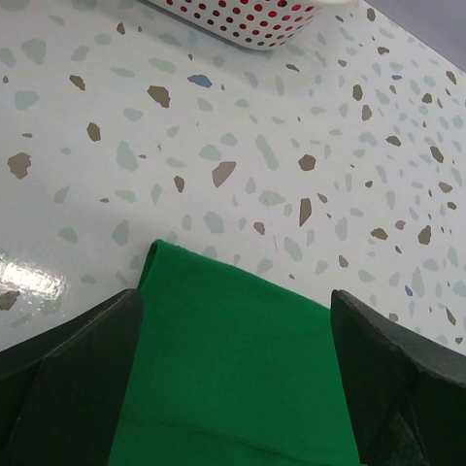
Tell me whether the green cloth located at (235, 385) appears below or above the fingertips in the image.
Below.
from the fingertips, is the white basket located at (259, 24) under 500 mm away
Yes.
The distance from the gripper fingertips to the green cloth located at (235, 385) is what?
0.119 m.
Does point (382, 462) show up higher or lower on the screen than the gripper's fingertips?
Lower.
